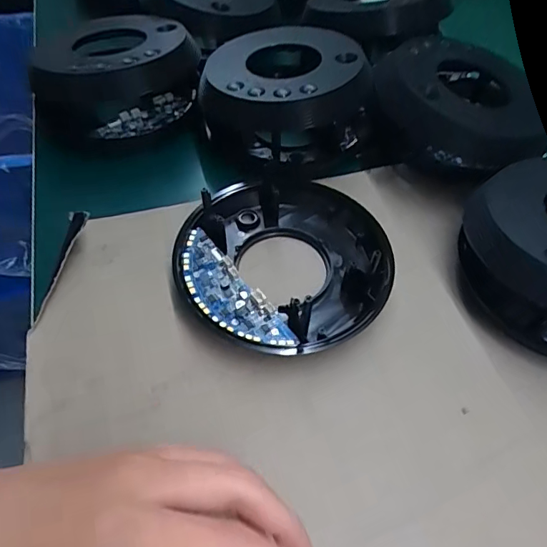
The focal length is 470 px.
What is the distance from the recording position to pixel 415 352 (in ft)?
0.849

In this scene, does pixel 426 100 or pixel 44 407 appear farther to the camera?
pixel 426 100

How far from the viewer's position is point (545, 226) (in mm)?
252

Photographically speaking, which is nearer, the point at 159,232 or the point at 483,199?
the point at 483,199

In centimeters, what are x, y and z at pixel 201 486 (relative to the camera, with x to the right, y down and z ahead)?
(-2.6, 7.6, 16.9)

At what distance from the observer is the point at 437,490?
0.728 ft

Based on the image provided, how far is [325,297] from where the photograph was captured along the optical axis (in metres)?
0.285

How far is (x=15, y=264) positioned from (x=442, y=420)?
68.2cm

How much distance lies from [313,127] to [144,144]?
5.28 inches

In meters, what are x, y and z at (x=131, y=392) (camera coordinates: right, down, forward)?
(-0.076, 0.063, 0.250)

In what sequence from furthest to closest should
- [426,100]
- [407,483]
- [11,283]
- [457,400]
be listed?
[11,283] → [426,100] → [457,400] → [407,483]

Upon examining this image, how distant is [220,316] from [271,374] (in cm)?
4.3

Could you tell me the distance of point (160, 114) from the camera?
0.377 metres

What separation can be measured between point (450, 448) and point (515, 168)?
16.8cm

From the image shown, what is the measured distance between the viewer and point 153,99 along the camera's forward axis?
0.358 m

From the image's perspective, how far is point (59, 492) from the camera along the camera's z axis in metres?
0.165

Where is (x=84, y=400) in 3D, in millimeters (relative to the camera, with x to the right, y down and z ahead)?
(-99, 66, 245)

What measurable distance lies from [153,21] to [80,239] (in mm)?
182

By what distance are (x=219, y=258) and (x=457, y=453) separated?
6.59 inches

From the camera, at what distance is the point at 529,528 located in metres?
0.213

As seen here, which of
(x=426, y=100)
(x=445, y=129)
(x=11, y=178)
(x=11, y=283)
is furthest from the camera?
(x=11, y=283)

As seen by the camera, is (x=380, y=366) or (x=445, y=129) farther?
(x=445, y=129)

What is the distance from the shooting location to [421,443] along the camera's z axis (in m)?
0.235
